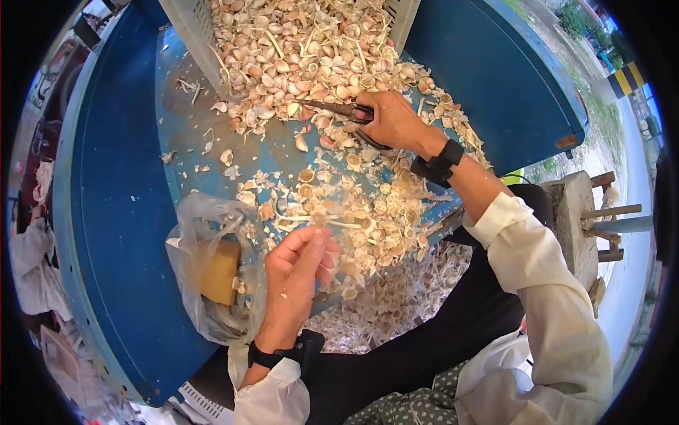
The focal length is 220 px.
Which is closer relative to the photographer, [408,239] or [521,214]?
[521,214]

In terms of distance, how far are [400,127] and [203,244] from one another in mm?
316

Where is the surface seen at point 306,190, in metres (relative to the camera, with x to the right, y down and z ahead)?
(-0.052, -0.034, 0.343)

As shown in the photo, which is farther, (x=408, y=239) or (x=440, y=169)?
(x=408, y=239)

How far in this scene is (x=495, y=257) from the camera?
0.230 meters

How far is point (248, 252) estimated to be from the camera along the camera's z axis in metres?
0.324

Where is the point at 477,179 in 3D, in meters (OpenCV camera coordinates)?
(0.173, -0.041, 0.232)

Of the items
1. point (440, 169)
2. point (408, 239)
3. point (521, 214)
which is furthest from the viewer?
point (408, 239)

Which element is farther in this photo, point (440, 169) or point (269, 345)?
point (440, 169)

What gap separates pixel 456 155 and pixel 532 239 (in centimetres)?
14.5

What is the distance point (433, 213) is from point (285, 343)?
0.994 ft

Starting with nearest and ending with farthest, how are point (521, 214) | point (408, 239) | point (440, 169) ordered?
point (521, 214) → point (440, 169) → point (408, 239)

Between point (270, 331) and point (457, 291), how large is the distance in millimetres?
339

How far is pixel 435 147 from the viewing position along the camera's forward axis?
24.7cm

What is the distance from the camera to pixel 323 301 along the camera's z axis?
0.326 m

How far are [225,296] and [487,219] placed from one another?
38.0 centimetres

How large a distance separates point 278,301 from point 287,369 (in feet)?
0.302

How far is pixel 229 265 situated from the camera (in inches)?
11.72

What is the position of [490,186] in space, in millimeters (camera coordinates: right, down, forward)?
(191, -32, 227)

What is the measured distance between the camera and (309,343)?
0.247 m

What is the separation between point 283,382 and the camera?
0.200 metres

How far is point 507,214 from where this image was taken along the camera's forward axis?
0.205 metres

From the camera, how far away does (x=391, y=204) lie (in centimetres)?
34.2
